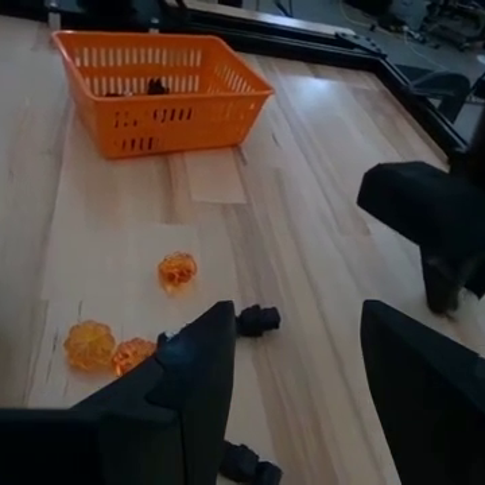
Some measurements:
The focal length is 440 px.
Operator: Would you say the orange bin near [201, 116] is left or right of the gripper?
Robot: left
Operator: How much approach distance remains between the fingertips and the orange bin near [201, 116] in centimeters?
Robot: 26.2 cm
